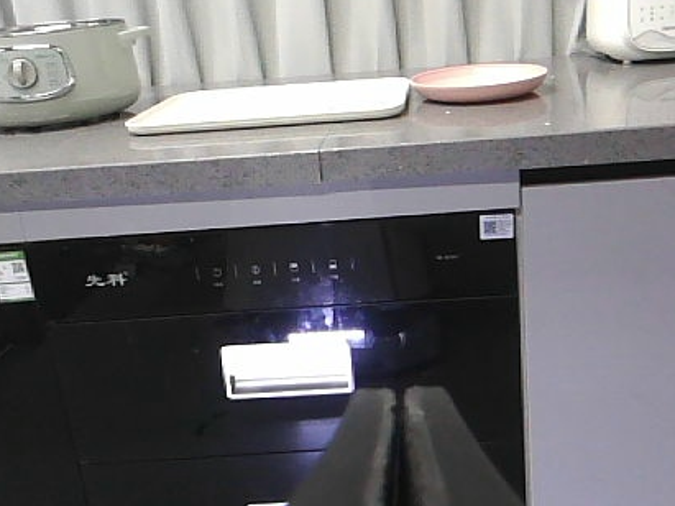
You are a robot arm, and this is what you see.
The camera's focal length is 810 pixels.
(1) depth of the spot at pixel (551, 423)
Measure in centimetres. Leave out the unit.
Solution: 103.4
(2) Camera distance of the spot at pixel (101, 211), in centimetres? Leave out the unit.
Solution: 99.3
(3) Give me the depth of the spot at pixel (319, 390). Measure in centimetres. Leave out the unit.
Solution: 105.6
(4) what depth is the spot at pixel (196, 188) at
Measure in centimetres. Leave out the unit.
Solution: 95.4
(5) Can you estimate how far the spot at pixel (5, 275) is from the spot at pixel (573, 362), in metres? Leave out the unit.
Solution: 0.708
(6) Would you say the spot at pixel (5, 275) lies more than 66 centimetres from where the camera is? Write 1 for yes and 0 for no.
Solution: 1
